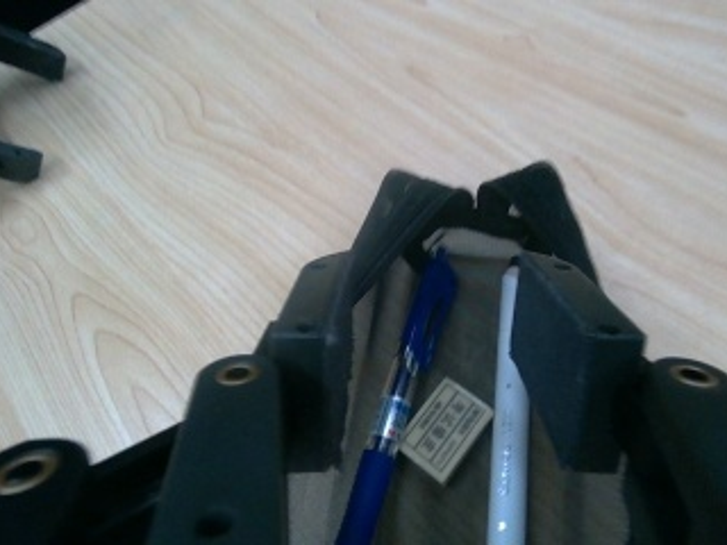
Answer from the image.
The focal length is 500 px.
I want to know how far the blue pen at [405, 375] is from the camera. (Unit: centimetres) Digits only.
19.1
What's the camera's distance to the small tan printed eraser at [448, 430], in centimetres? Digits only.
17.9
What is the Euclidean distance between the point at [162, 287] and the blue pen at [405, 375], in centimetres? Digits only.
13.3
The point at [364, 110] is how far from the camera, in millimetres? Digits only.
285
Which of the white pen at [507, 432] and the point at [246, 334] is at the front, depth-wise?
white pen at [507, 432]
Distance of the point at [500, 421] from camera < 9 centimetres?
No
